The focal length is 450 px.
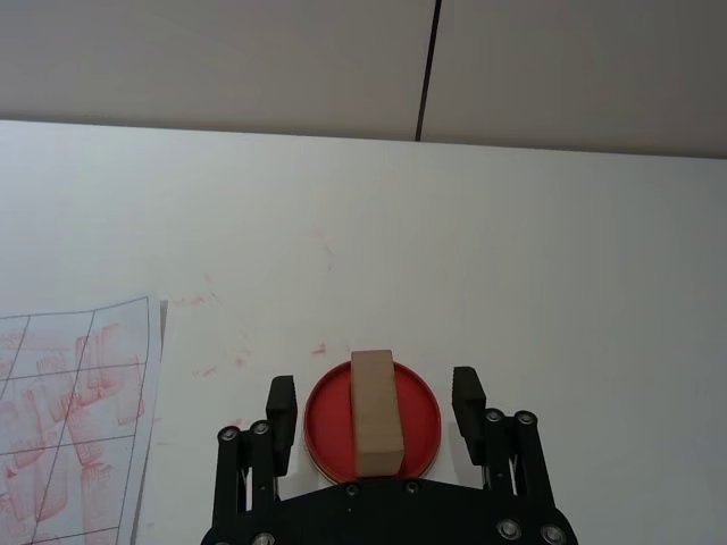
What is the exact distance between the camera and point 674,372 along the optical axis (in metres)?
0.276

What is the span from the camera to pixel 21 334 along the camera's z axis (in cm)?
25.0

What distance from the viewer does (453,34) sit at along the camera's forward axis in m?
0.357

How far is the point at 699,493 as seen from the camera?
0.235 meters

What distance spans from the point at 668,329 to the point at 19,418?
38.5 centimetres

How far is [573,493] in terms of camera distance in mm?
229

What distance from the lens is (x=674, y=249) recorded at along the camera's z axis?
0.336 metres

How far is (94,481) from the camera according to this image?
0.212 meters

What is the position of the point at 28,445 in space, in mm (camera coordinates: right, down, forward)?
(-167, 86, 219)

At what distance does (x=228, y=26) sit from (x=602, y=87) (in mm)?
319

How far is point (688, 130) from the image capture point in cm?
41.0

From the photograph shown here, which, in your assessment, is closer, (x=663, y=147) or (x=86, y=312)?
(x=86, y=312)

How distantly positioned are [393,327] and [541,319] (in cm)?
9.7

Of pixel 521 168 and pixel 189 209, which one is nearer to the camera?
pixel 189 209

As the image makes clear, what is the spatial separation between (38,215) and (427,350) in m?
0.275

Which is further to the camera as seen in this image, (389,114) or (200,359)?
(389,114)

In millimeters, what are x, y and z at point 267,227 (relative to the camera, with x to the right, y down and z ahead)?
(-69, -31, 312)

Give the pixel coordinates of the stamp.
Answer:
(375,414)
